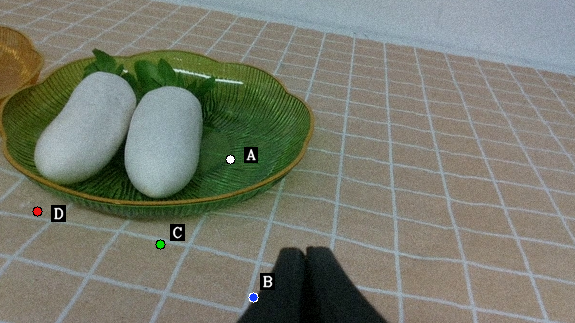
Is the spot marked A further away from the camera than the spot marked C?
Yes.
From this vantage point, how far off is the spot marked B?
27.1 centimetres.
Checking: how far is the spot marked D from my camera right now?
31.1 centimetres.
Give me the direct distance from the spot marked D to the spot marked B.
16.8 centimetres.
